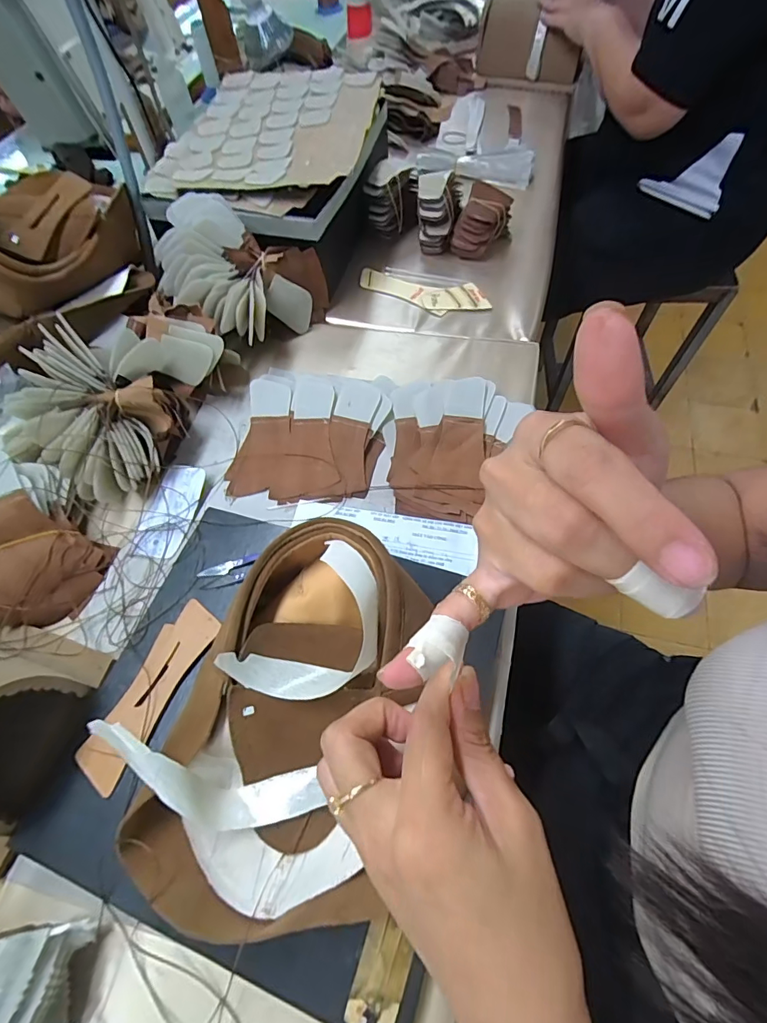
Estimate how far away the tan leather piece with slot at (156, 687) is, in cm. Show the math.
Endpoints: (205, 608), (89, 781)
Actual size ≈ 17.1 cm
Apparent size = √((205 - 89)² + (781 - 608)²) = 208 px
Focal length ≈ 460 px
Distance = focal length × actual size / apparent size = 460 × 17.1 / 208 = 37.8 cm
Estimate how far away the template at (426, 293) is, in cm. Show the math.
Endpoints: (359, 285), (491, 304)
Actual size ≈ 18.8 cm
Apparent size = √((491 - 359)² + (304 - 285)²) = 133 px
Distance = focal length × actual size / apparent size = 460 × 18.8 / 133 = 65.0 cm
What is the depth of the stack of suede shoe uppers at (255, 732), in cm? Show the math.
Endpoints: (308, 520), (239, 943)
Actual size ≈ 31.8 cm
Apparent size = √((308 - 239)² + (943 - 520)²) = 429 px
Distance = focal length × actual size / apparent size = 460 × 31.8 / 429 = 34.1 cm
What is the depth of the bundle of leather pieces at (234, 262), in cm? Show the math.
Endpoints: (166, 213), (328, 305)
Actual size ≈ 23.1 cm
Apparent size = √((328 - 166)² + (305 - 213)²) = 186 px
Distance = focal length × actual size / apparent size = 460 × 23.1 / 186 = 57.1 cm
